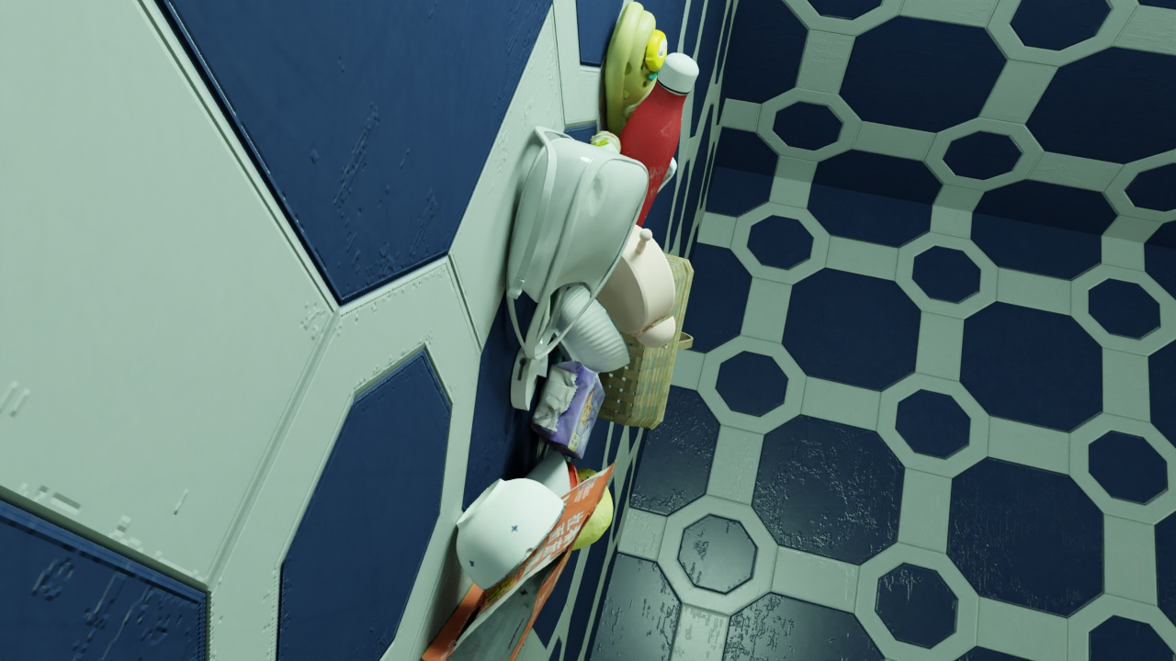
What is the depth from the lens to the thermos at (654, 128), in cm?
104.6
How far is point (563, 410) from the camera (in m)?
0.99
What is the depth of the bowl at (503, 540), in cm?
80.6
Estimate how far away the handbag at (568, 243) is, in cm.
82.8
